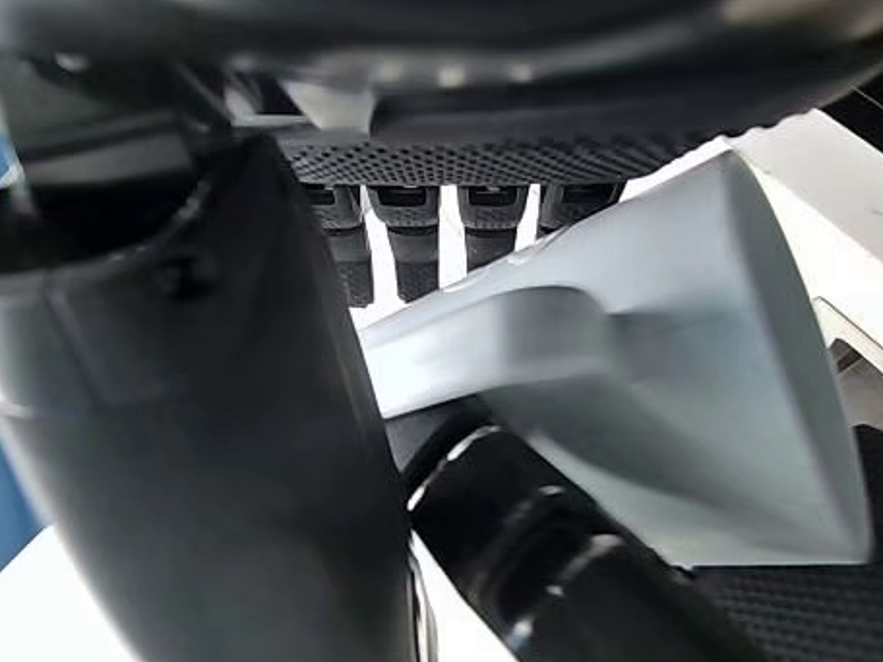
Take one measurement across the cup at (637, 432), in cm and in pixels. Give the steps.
Actual size ≈ 6.0 cm
Endpoints: (542, 240), (704, 566)
Apparent size = √((704 - 542)² + (566 - 240)²) = 364 px
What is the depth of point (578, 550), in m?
0.068
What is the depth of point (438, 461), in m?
0.084
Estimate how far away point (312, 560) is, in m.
0.061
